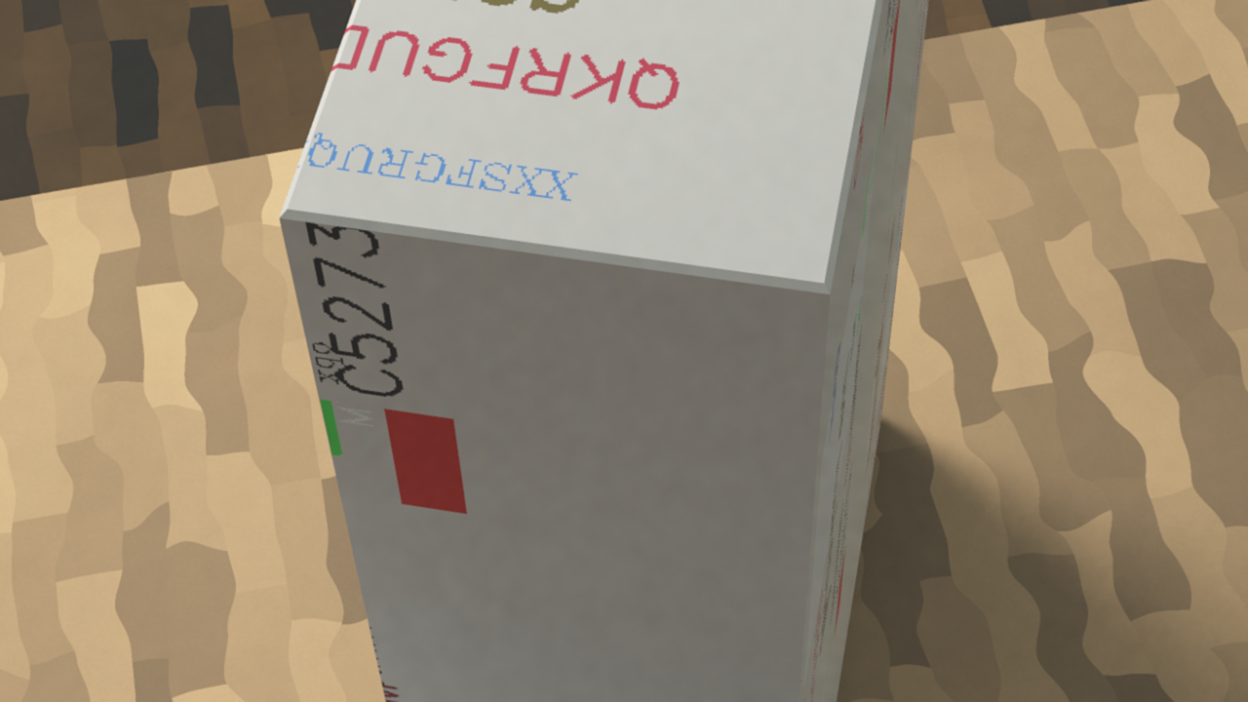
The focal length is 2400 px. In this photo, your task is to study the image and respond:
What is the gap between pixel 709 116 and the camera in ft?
0.885

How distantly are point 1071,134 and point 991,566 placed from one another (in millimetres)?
141

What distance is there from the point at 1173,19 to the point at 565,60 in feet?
1.449

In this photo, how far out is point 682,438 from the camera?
283 millimetres

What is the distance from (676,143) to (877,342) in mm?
203

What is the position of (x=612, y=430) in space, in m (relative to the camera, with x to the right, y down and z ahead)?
(-0.001, 0.009, 0.285)

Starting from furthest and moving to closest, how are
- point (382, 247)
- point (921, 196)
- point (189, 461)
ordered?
1. point (921, 196)
2. point (189, 461)
3. point (382, 247)

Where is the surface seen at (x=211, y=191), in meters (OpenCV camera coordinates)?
(-0.112, -0.043, 0.652)

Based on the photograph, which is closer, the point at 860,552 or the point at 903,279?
the point at 860,552

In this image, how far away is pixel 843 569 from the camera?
0.461 metres

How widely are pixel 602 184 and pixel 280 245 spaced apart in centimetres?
38.7

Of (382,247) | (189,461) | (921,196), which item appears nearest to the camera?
(382,247)

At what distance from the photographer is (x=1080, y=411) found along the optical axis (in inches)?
23.75

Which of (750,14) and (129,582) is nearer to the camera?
(750,14)

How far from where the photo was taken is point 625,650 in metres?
0.328

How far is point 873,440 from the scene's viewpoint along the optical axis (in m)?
0.549

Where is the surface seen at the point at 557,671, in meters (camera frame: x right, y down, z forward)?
(-0.009, 0.045, 0.337)

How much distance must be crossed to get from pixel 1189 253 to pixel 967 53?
0.293ft

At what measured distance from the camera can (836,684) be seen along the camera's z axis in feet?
1.740

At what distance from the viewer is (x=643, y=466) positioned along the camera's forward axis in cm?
29.0

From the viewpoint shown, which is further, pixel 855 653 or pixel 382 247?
pixel 855 653

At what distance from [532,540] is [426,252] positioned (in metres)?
0.059

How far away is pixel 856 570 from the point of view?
0.571 m
